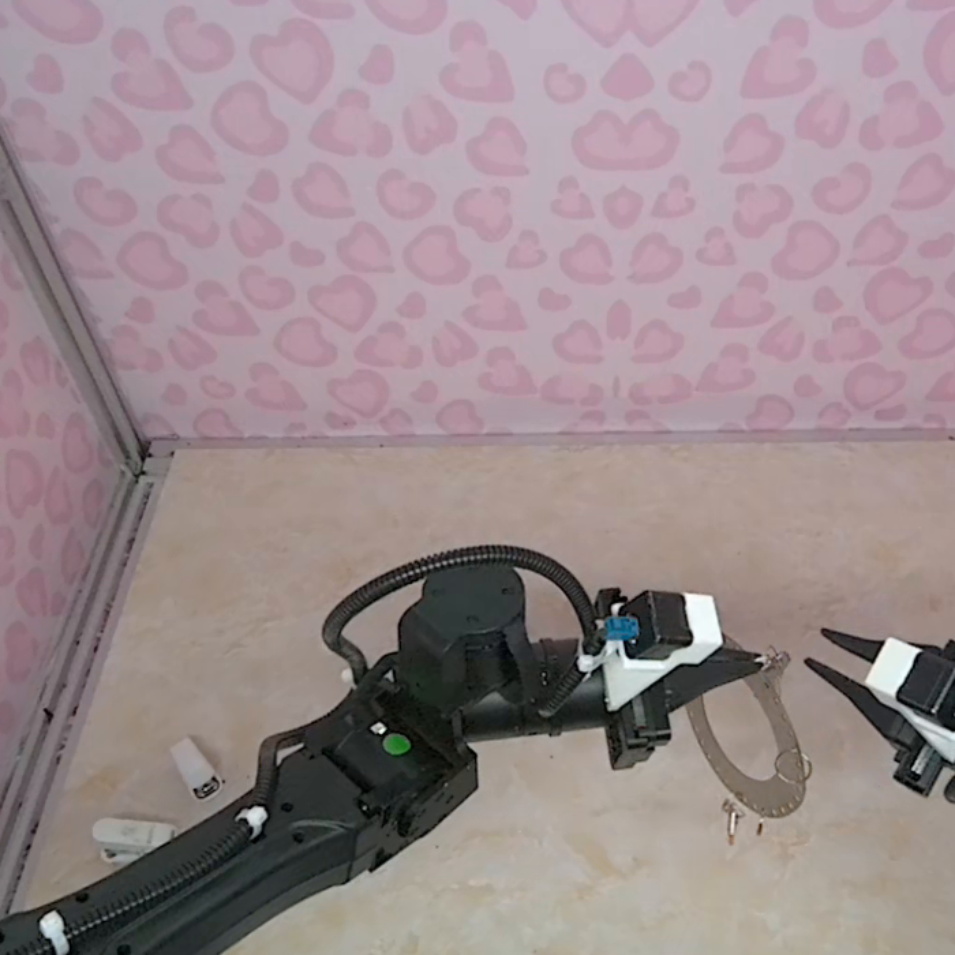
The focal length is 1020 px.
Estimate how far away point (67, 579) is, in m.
1.14
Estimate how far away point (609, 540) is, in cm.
114.5
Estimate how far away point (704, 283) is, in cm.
110.8
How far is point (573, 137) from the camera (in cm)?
98.3
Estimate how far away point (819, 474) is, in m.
1.21
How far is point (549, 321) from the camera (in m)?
1.14
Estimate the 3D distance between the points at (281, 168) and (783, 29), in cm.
48.9
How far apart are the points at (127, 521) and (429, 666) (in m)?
0.79
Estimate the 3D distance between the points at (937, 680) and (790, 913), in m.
0.43
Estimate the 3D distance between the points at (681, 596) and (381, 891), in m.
0.49
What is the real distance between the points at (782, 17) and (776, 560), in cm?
53.6
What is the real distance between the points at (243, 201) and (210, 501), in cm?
35.3
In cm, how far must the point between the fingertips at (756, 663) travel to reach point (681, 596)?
12.3
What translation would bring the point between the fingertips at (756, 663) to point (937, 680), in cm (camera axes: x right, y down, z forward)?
7.0, -0.8, -12.6
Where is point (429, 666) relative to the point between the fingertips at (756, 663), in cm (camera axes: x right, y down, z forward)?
-19.5, -1.2, -10.4
